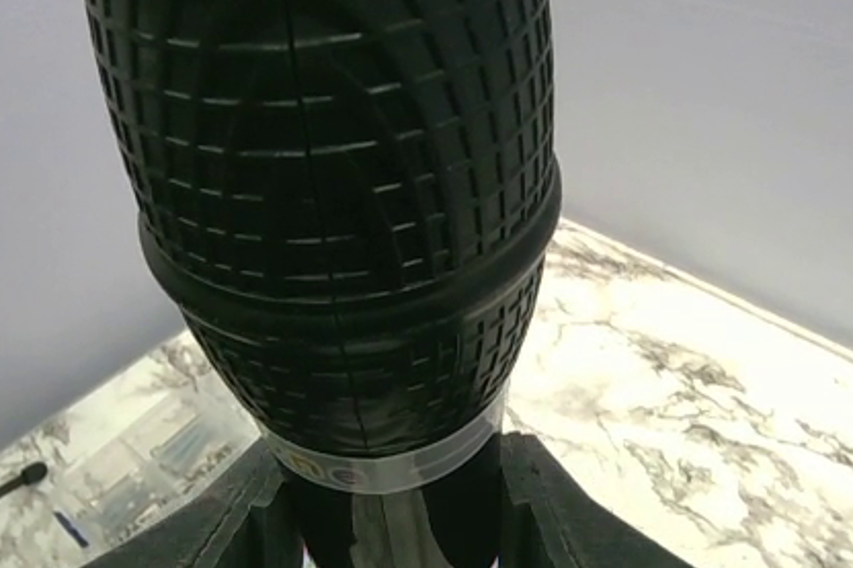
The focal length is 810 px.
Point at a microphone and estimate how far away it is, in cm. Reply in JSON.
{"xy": [318, 23], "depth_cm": 6.5}
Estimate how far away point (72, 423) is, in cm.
71.5
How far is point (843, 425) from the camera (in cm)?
56.5
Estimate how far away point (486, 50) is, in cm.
7.2
